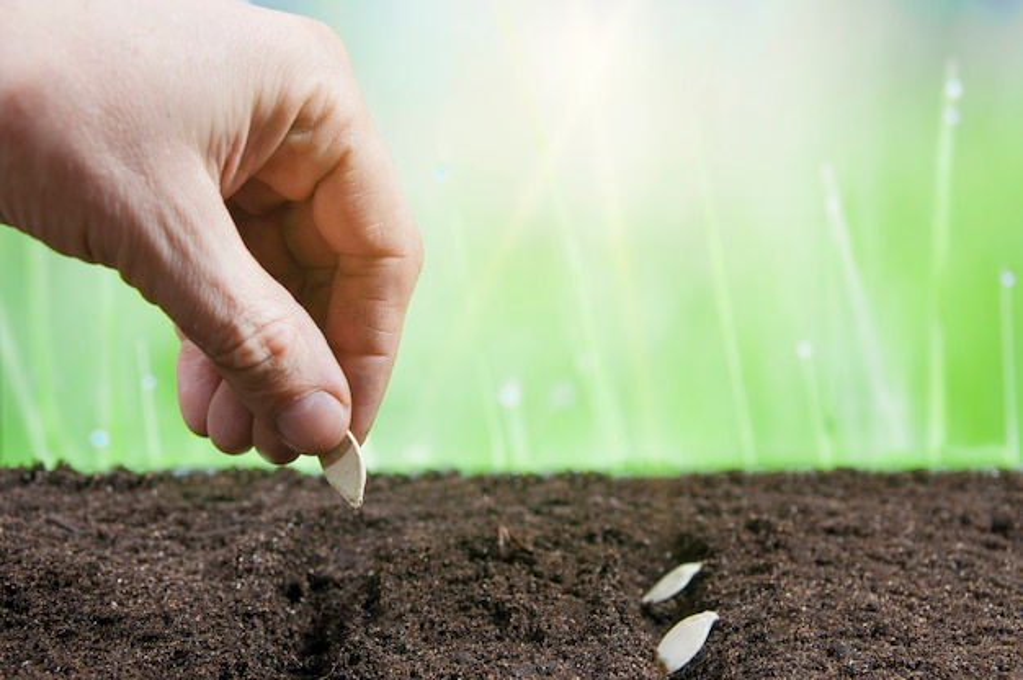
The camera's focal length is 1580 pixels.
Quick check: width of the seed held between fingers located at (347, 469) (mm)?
around 10 millimetres
